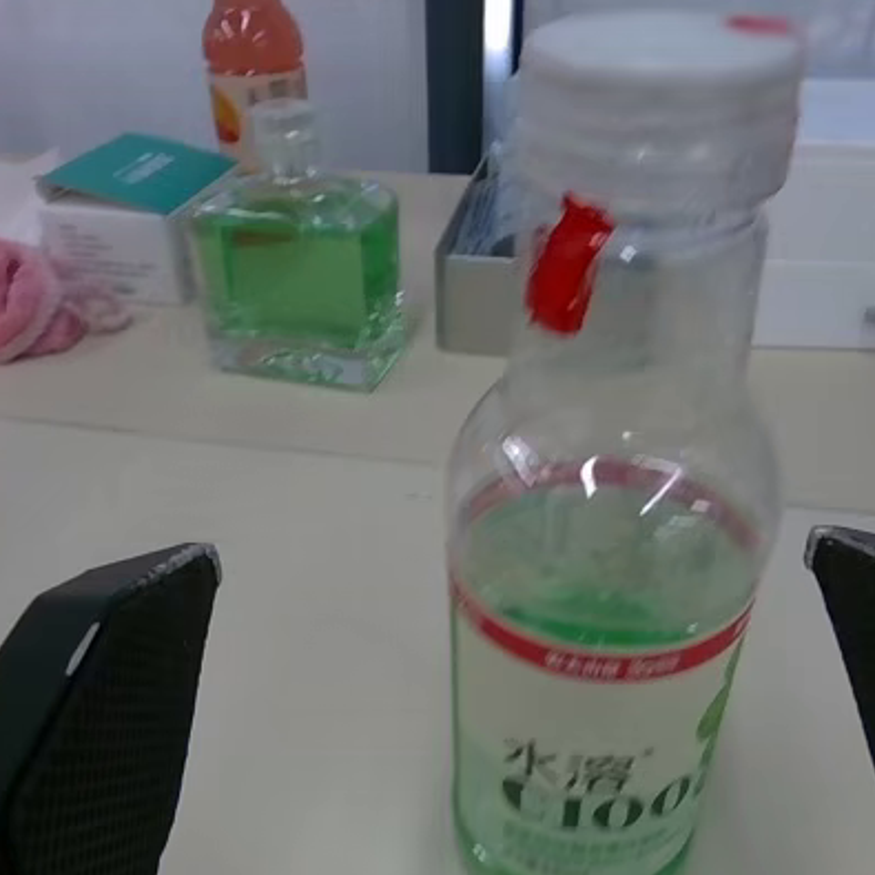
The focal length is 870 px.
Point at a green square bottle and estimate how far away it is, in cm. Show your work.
Position in the image: (295, 240)
Opposite edges: (195, 252), (398, 238)
Size in pixels = sqrt((398 - 195)^2 + (252 - 238)^2) = 203 px
Actual size: about 10.0 cm
Depth = focal length * actual size / size in pixels = 870 * 10.0 / 203 = 42.9 cm
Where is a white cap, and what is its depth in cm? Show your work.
Position in the image: (650, 114)
Opposite edges: (519, 106), (795, 120)
Size in pixels = sqrt((795 - 519)^2 + (120 - 106)^2) = 276 px
Actual size: about 3.6 cm
Depth = focal length * actual size / size in pixels = 870 * 3.6 / 276 = 11.3 cm
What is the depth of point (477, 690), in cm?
18.1
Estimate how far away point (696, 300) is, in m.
0.125
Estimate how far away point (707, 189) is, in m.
0.112
